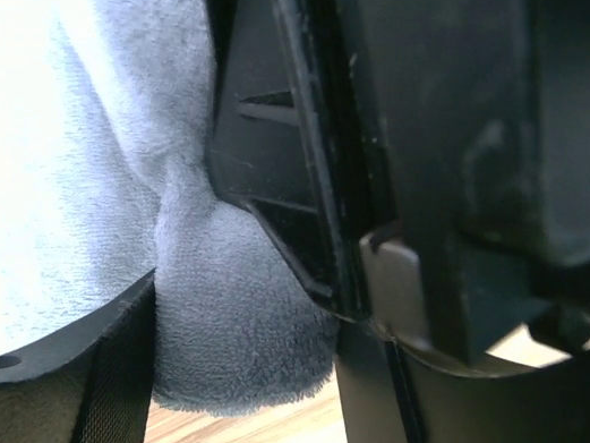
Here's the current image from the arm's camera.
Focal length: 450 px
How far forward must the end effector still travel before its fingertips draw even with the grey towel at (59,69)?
5.7 centimeters
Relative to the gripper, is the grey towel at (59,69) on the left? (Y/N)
Y
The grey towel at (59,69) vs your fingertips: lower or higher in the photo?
higher
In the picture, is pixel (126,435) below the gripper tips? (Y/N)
Y
